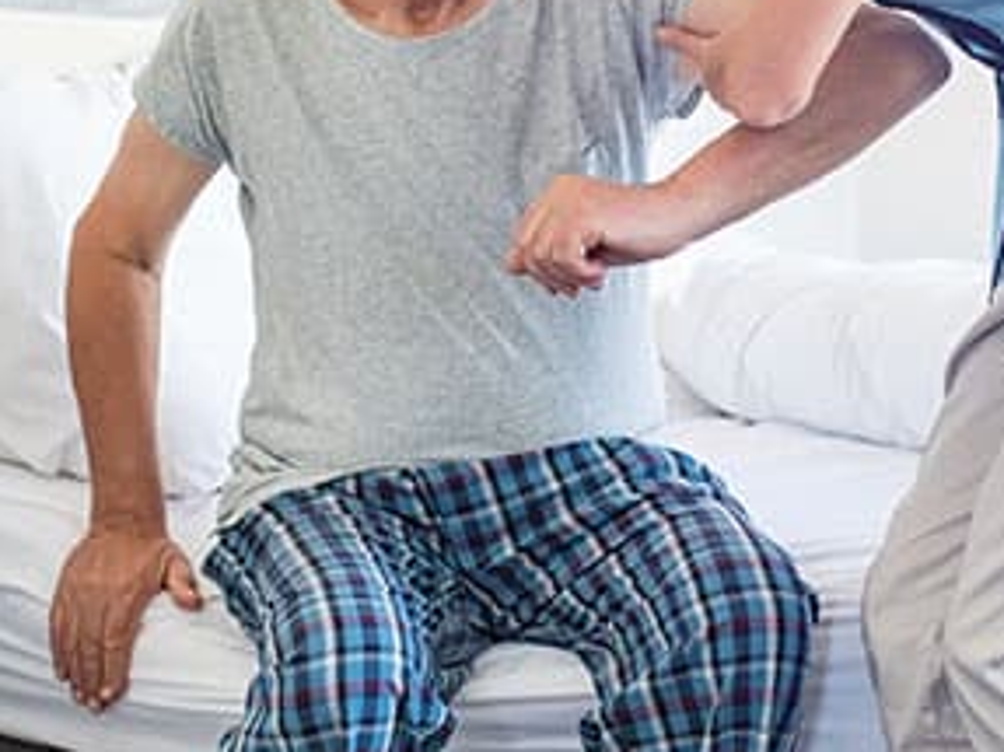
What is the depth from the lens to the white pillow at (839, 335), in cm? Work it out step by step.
Edges: (658, 311), (964, 337)
Actual span across the line of sight ~ 30.3 cm
Span in pixels = sqrt((964 - 658)**2 + (337 - 311)**2) = 307 px
Focal length ~ 2880 px
Depth = focal length * actual span / span in pixels = 2880 * 30.3 / 307 = 284.2 cm
